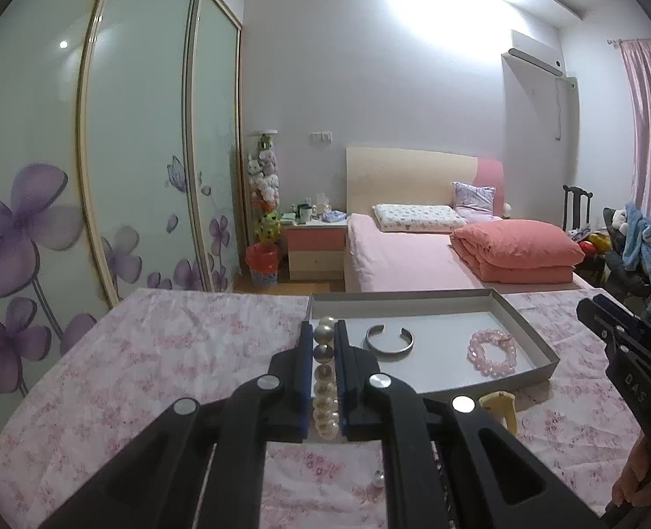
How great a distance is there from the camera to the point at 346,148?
6.675 ft

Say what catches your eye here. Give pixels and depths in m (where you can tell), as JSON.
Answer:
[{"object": "pearl strand", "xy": [324, 385]}, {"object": "folded quilt", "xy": [518, 251], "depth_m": 1.038}, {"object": "gray tray", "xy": [540, 341], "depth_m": 0.276}, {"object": "pink bead bracelet", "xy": [491, 352]}]

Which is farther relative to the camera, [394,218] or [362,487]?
[394,218]

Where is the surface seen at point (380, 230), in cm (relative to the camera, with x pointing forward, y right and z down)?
(179.7, 37.3, -22.7)

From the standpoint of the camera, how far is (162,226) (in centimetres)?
111.6

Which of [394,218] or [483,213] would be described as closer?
[394,218]

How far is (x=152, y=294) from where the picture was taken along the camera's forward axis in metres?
0.470

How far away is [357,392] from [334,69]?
2353 millimetres

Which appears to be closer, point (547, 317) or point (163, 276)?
point (547, 317)

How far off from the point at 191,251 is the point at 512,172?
8.957 feet

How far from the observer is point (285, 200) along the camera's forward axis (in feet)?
7.234

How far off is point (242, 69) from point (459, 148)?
1976 millimetres

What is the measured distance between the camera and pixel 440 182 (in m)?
2.043

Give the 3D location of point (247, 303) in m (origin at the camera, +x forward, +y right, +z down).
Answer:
(0.453, -0.134, 0.067)

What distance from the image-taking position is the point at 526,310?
0.396m

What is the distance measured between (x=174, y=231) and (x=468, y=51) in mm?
2737

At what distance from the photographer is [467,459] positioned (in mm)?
43

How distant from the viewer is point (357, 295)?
41.9cm
